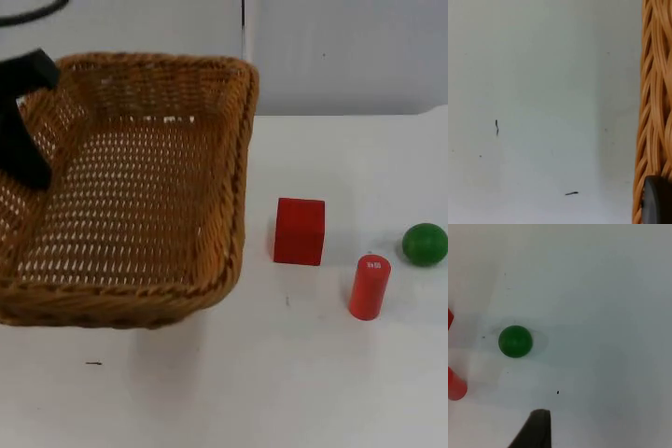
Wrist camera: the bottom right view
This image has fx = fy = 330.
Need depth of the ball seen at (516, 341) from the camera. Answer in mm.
420 millimeters.
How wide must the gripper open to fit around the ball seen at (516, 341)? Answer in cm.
4 centimeters.
